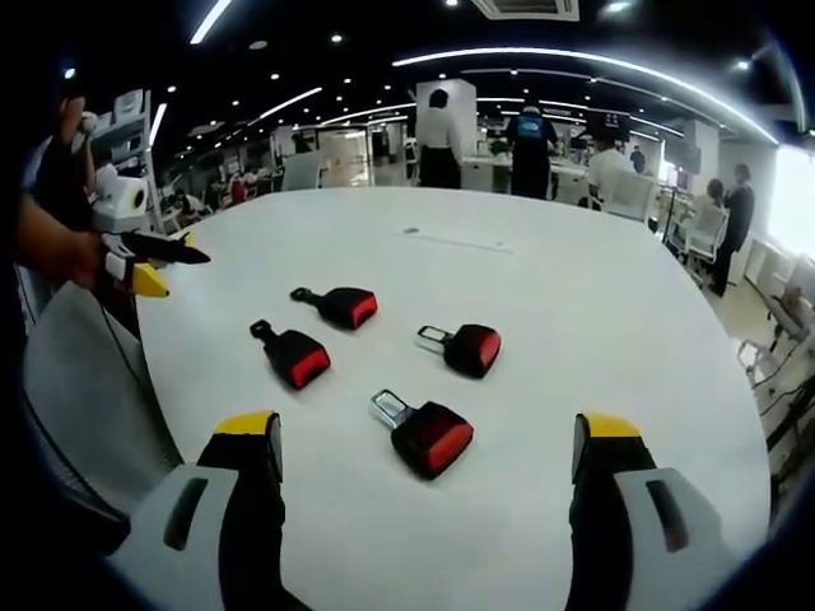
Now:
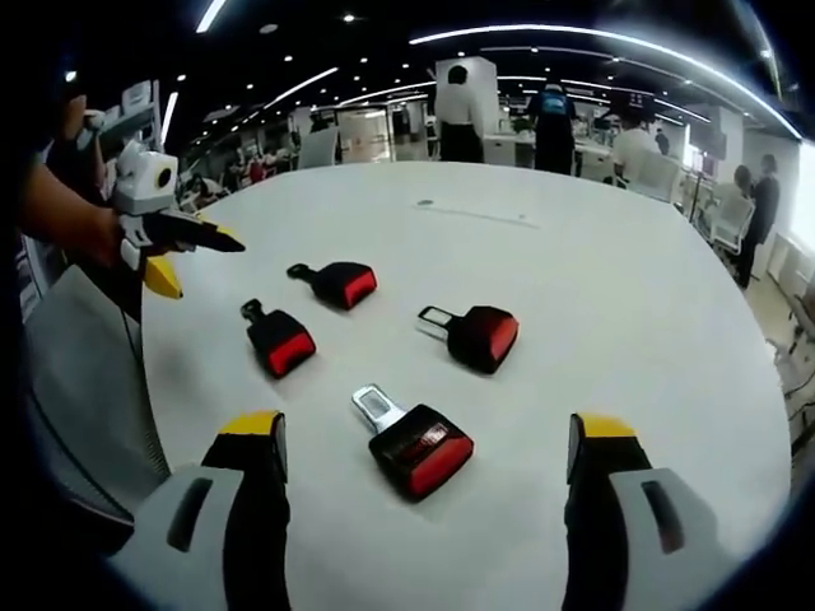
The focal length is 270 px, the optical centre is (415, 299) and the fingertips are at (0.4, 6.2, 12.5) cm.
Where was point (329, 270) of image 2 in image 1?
[333, 295]
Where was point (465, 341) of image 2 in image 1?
[458, 353]
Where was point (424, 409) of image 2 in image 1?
[433, 405]
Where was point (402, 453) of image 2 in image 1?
[419, 439]
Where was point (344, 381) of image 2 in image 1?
[359, 389]
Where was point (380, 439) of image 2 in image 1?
[398, 431]
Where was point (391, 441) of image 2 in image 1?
[408, 431]
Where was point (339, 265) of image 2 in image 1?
[343, 290]
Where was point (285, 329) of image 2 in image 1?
[301, 346]
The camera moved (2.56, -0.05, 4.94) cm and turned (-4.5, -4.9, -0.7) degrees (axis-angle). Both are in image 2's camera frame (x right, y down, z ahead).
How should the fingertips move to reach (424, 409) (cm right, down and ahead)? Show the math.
In image 1: (433, 405)
Lens distortion: small
Corrected for the turn = (433, 405) rotated by (4.5, 4.9, 0.7) degrees = (454, 382)
Shift in x = 454 - 424 = 30 px
Pixels from centre = 454 - 415 = 39 px
Depth = (focal length × move right - pixels from centre × move ahead) / shift = (270 × 2.56 - 39 × 4.94) / 30 = (691.2 - 192.66) / 30 = 498.54 / 30 = 16.6 cm
Right of the camera ≈ 0.6 cm
Down from the camera ≈ 7.2 cm
From the fingertips = (right, down, depth) - fingertips = (0.6, 7.2, 16.6) - (0.4, 6.2, 12.5) = (0.2, 1.0, 4.1) cm
Would the fingertips close on that exact spot? no
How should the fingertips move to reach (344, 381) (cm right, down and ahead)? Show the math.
In image 1: (359, 389)
Lens distortion: small
Corrected for the turn = (359, 389) rotated by (4.5, 4.9, 0.7) degrees = (383, 364)
Shift in x = 383 - 344 = 39 px
Pixels from centre = 383 - 415 = -32 px
Depth = (focal length × move right - pixels from centre × move ahead) / shift = (270 × 2.56 - (-32) × 4.94) / 39 = (691.2 - (-158.08)) / 39 = 849.28 / 39 = 21.8 cm
Right of the camera ≈ -6.1 cm
Down from the camera ≈ 7.0 cm
From the fingertips = (right, down, depth) - fingertips = (-6.1, 7.0, 21.8) - (0.4, 6.2, 12.5) = (-6.5, 0.8, 9.3) cm
Would the fingertips close on that exact spot? no
